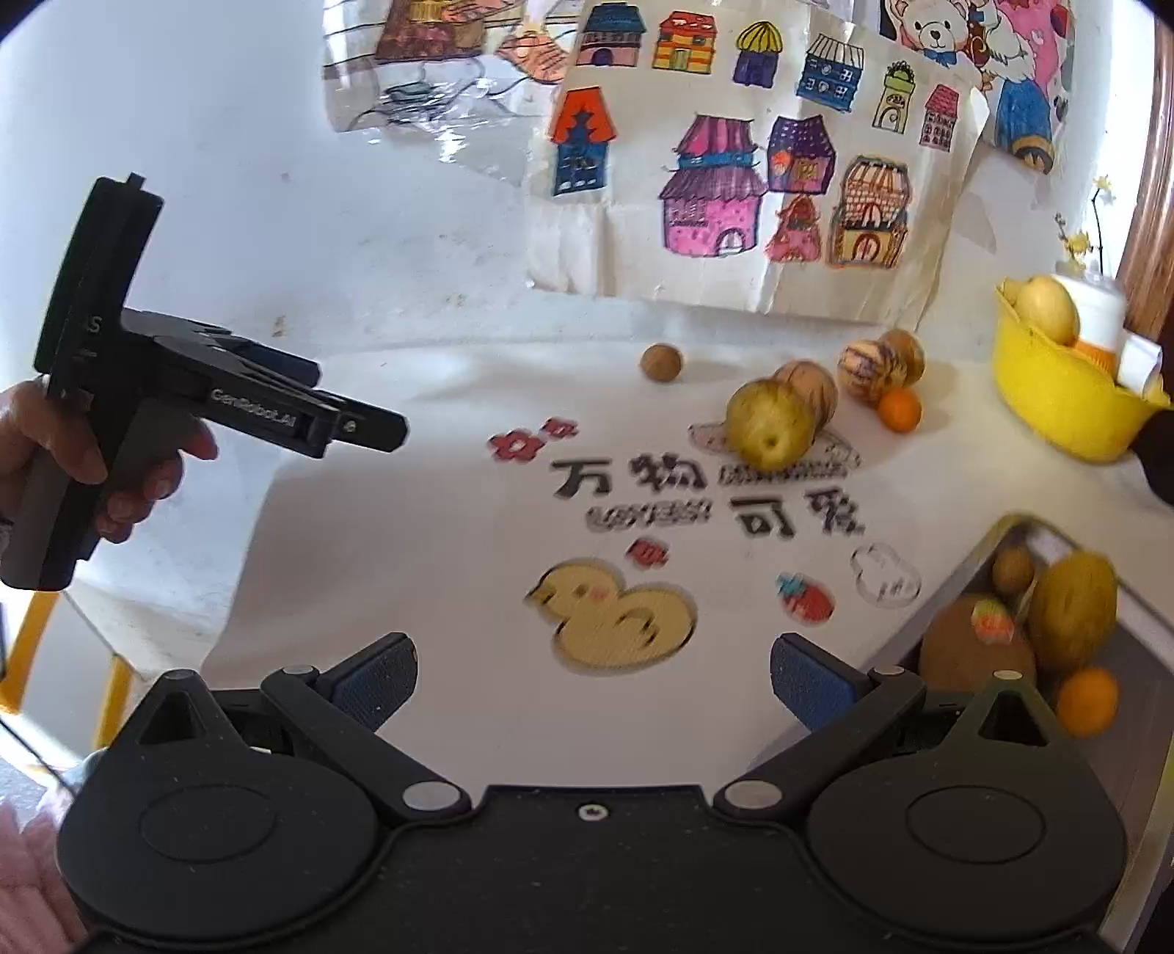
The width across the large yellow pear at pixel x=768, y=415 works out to 0.051m.
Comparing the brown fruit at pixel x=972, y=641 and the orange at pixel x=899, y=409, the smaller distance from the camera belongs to the brown fruit.
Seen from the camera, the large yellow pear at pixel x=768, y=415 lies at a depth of 0.277m.
